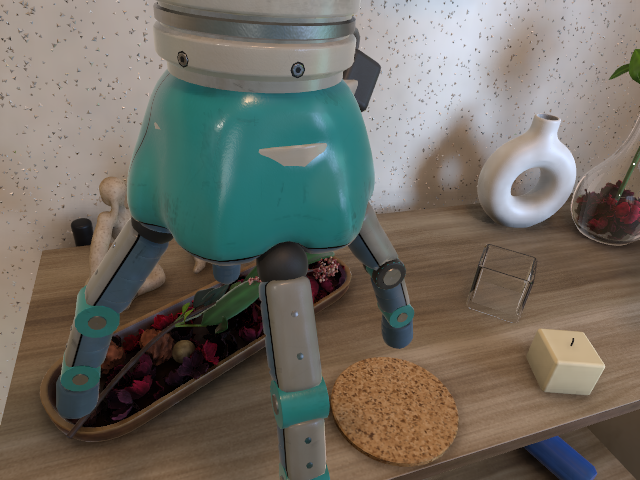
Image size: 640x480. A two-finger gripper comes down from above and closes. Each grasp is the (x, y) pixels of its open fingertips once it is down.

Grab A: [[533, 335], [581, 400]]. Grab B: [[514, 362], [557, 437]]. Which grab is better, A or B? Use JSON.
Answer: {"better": "A", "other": "slips"}

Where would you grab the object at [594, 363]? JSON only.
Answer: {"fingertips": [[519, 347], [606, 384]]}

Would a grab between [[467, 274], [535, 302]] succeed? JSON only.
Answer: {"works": true}

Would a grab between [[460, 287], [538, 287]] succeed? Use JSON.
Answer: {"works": true}

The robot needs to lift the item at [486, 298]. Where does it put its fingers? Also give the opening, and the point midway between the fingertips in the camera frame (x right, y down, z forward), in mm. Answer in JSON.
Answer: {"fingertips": [[464, 274], [537, 298]], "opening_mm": 74, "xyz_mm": [187, 48, 486]}

